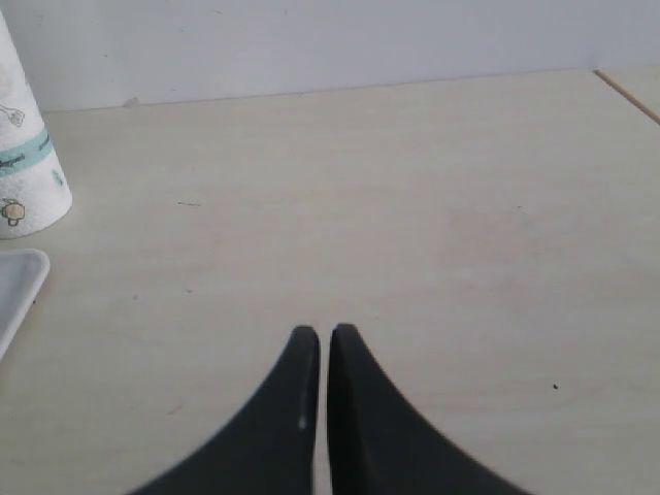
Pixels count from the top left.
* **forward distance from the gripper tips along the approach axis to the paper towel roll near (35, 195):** 12.5 inches.
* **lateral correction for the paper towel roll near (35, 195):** Left.
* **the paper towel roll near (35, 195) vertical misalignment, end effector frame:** Down by 2.2 inches.
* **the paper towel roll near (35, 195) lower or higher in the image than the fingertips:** Higher.
